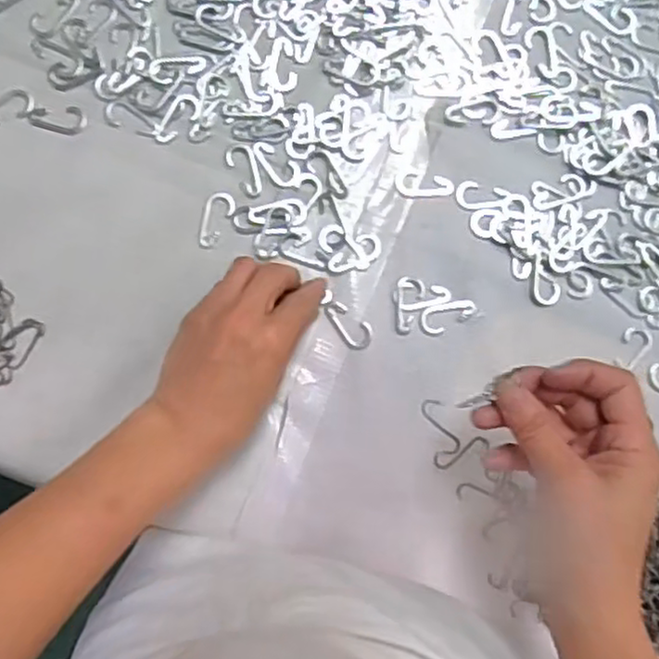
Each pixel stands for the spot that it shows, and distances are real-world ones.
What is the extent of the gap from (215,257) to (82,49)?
0.164m

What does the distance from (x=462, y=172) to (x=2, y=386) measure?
326 millimetres

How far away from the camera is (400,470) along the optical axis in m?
0.440

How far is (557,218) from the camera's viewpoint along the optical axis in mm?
455

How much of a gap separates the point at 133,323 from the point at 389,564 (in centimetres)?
22.1

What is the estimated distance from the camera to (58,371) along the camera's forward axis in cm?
44.5

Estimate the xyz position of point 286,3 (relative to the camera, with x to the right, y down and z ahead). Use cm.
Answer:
(-2.8, -21.8, 46.4)

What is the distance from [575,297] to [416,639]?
9.17 inches

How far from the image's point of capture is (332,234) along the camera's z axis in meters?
0.452

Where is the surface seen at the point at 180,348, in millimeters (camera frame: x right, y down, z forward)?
(-82, 11, 385)

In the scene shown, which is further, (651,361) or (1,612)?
(651,361)

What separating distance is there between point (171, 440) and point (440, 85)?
28.6 centimetres

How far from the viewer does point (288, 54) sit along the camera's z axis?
46.3 centimetres

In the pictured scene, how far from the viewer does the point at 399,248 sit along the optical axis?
1.485 ft

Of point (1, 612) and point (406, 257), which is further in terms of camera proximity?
point (406, 257)

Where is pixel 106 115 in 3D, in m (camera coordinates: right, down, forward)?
(-0.146, -0.140, 0.455)

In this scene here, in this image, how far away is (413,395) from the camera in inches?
17.61

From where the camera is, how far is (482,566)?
0.436m

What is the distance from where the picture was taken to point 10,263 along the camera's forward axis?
1.461 feet

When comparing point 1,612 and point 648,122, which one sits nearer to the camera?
point 1,612

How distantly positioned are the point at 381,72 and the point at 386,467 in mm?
258
